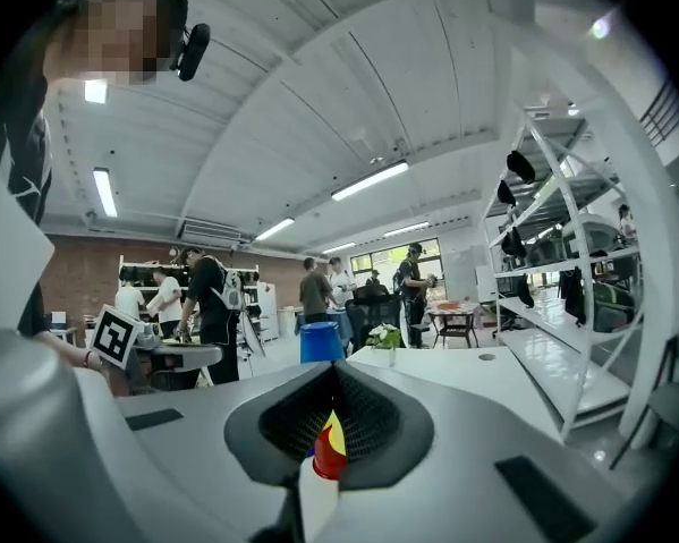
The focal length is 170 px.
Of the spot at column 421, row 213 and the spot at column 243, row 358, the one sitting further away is the spot at column 421, row 213.
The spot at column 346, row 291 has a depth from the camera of 2.80 m.
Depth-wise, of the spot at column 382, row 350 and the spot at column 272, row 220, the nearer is the spot at column 382, row 350.
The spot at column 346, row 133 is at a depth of 1.79 m.
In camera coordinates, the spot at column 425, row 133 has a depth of 1.78 m.
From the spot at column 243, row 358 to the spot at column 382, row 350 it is 3.15 m.
